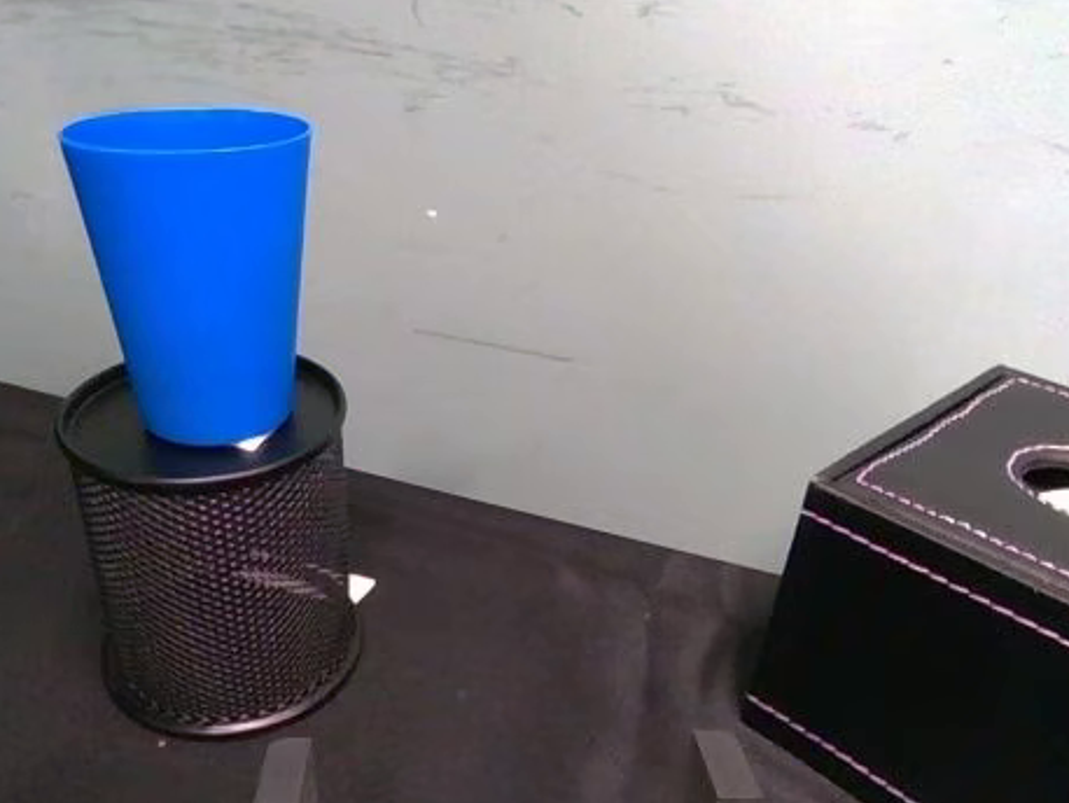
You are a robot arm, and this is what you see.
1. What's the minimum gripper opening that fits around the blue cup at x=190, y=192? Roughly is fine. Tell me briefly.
About 0.05m across.
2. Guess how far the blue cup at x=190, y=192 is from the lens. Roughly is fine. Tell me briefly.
The blue cup at x=190, y=192 sits about 0.21m away.
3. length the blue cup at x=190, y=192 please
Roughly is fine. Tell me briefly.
Around 0.09m long.
